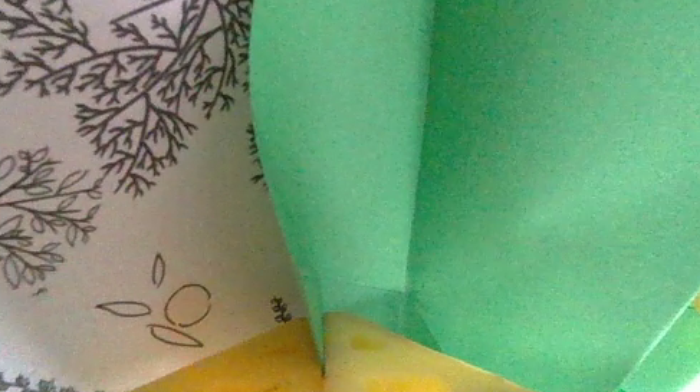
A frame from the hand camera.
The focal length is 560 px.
The paper at (539, 81): lateral and vertical shift needed to align the TCP? Answer in centimetres. Answer: 3.2 centimeters right / 4.3 centimeters up
How far ahead, along the approach direction, is the paper at (539, 81) from the gripper fingers? Answer in centimetres. Answer: 1.1 centimeters
